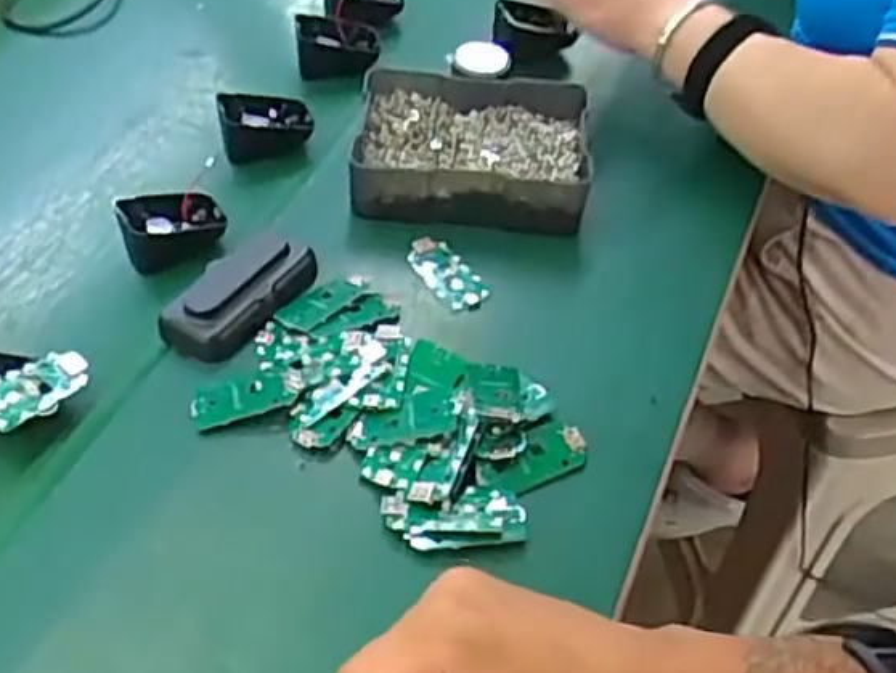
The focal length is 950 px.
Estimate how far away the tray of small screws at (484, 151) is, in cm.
66.9
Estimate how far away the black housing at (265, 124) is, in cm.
70.9
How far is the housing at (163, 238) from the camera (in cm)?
64.2
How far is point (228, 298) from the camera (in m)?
0.577
